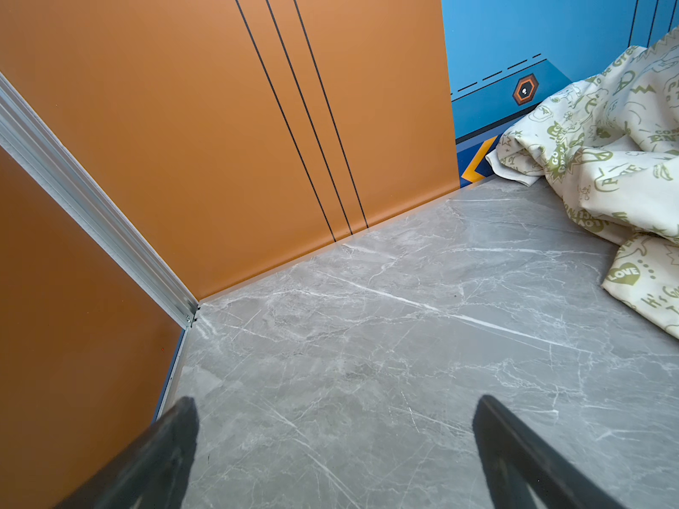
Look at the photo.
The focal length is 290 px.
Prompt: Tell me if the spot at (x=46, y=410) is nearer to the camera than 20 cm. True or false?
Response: False

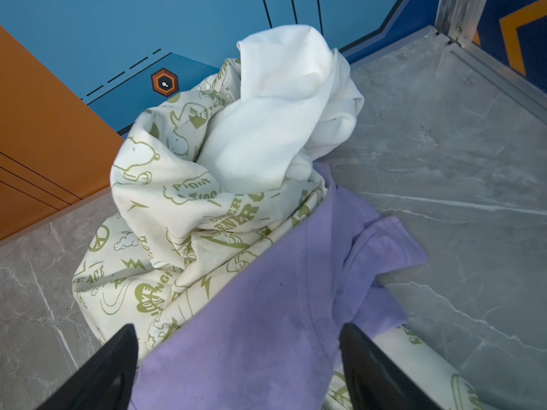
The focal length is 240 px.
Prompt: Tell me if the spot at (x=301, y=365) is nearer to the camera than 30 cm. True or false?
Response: True

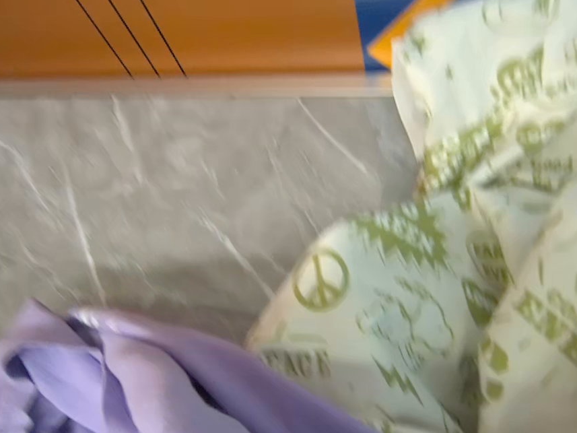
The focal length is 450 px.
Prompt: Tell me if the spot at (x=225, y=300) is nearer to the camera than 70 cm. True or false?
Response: True

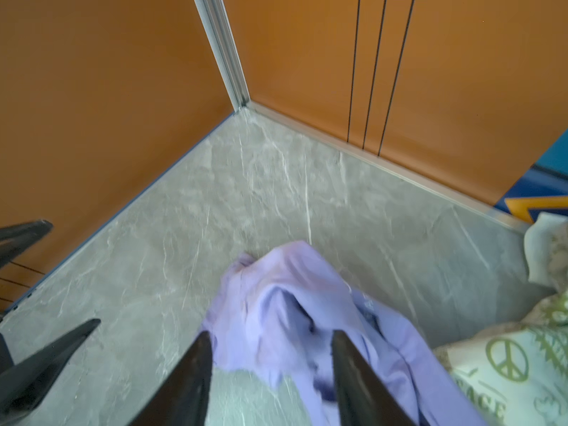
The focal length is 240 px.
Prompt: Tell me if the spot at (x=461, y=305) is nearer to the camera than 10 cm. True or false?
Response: False

